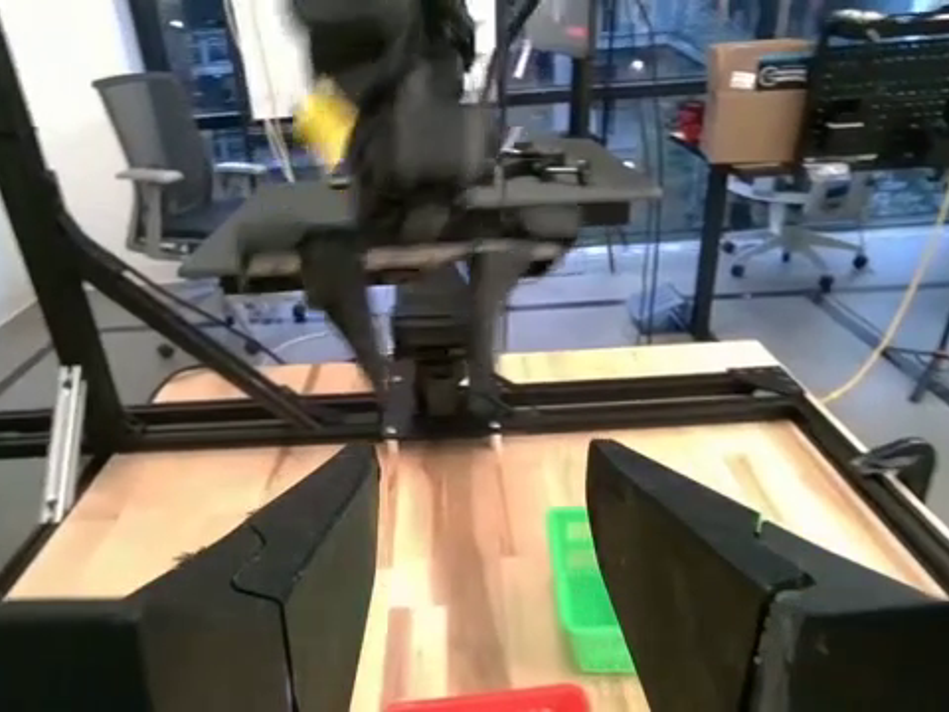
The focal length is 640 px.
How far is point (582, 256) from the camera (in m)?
3.535
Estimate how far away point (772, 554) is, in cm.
6.5
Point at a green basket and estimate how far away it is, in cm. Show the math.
Pixel: (592, 606)
Edge pixels: (555, 508), (606, 672)
Span in the image = √((606 − 555)² + (672 − 508)²) = 172 px
True span ≈ 11.5 cm
Depth = focal length × true span / span in the image = 640 × 11.5 / 172 = 42.8 cm
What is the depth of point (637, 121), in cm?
331.3
